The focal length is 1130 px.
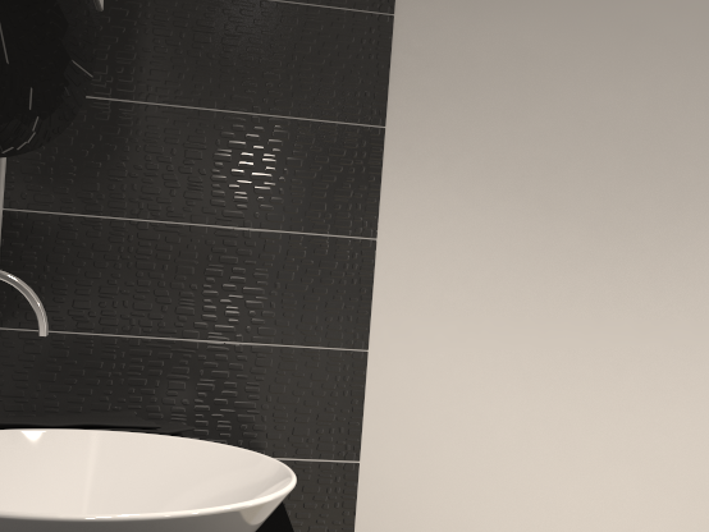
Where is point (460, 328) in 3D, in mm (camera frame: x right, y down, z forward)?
(269, 158, 2874)

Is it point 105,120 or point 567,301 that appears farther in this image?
point 567,301

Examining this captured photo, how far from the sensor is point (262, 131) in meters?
2.79

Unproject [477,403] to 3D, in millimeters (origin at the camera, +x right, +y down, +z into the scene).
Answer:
(316, 352, 2883)

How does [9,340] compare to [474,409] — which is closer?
[9,340]

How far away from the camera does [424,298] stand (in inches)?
112

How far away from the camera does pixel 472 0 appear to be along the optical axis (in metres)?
2.86

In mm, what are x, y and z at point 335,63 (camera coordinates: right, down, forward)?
(-45, -500, 2810)

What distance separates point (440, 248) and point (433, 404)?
396 millimetres

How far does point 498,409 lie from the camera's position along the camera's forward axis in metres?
2.89

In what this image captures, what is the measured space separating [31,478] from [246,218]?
1.21 m

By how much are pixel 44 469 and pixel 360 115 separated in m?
1.40

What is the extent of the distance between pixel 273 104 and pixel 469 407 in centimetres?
91

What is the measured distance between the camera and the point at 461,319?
2873mm

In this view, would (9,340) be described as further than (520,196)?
No

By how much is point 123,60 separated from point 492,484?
1391 mm

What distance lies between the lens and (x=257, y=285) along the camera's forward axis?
2.79 meters

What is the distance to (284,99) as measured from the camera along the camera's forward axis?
2791mm

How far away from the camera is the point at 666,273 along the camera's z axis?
116 inches

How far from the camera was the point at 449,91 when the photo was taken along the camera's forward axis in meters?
2.86

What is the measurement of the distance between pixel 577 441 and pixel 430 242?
2.14 feet
